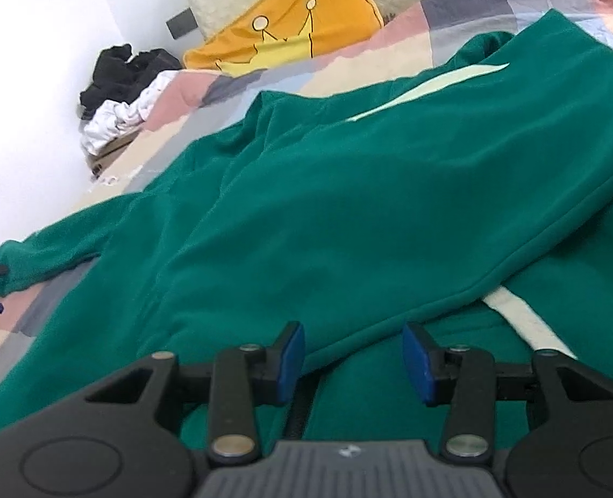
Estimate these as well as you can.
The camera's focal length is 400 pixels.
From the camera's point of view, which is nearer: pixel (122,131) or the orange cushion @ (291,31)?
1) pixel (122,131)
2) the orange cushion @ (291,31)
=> 2
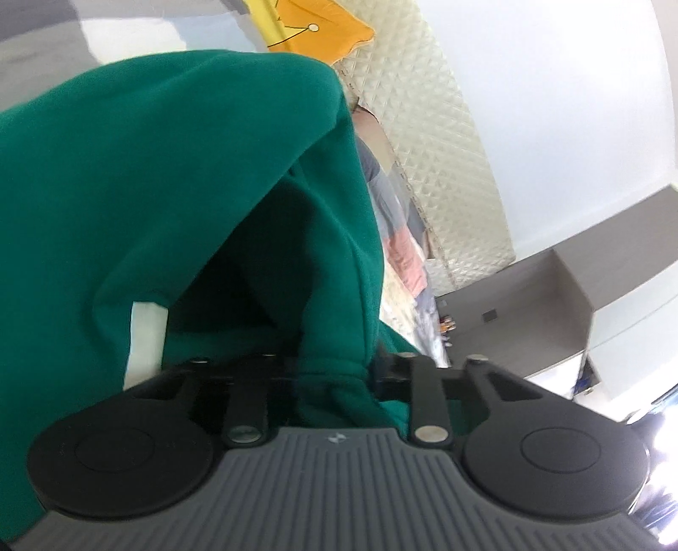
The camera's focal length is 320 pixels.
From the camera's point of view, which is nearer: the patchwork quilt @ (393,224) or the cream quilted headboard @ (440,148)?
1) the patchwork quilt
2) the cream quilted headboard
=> 1
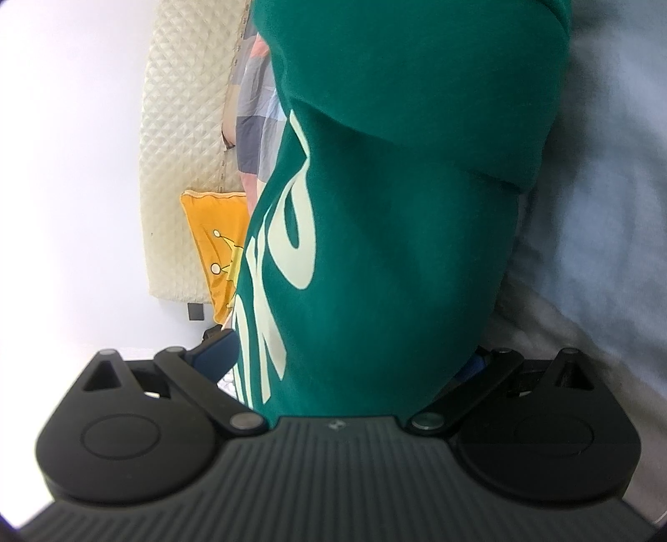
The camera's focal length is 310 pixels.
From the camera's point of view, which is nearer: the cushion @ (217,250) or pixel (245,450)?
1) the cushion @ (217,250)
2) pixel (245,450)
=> 2
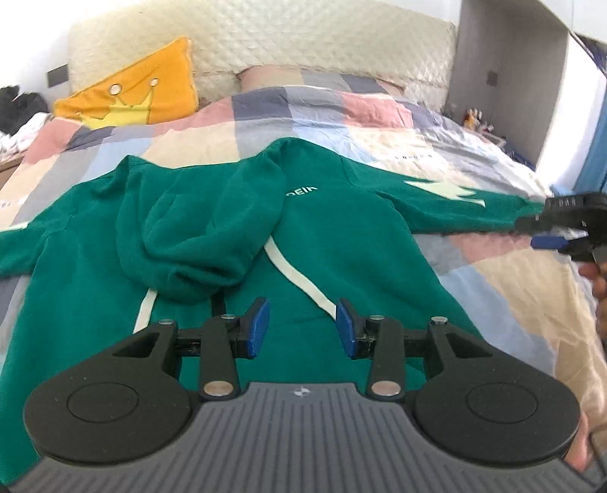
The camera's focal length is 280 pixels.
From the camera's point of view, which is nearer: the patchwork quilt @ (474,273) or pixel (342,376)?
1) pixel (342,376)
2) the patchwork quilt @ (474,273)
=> 1
